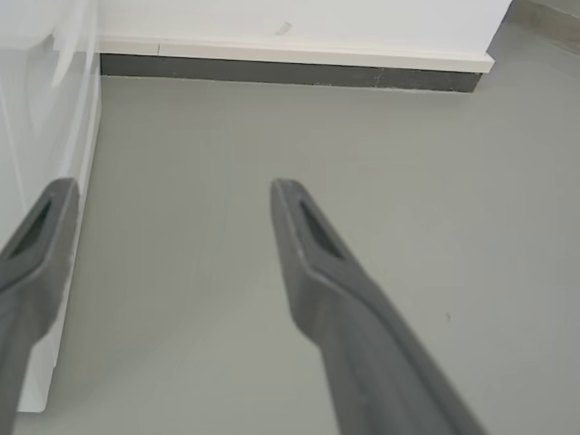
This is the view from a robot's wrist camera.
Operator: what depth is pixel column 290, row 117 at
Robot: 0.823 meters
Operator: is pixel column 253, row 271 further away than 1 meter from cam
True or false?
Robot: False
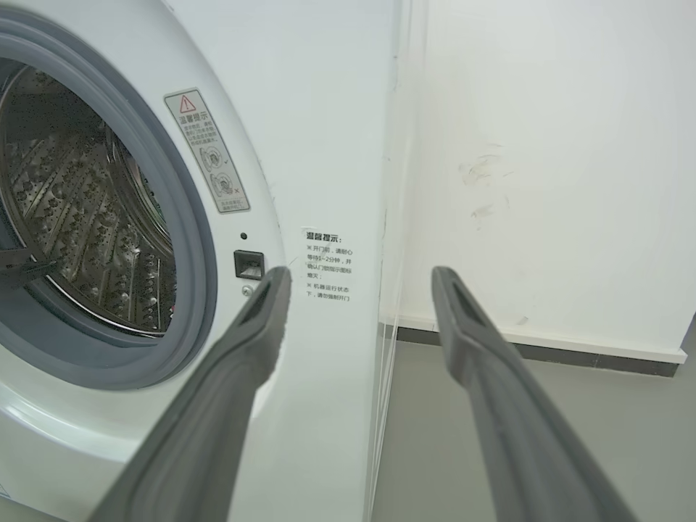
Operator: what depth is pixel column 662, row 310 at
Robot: 0.779 meters
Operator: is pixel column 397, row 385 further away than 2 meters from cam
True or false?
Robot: False
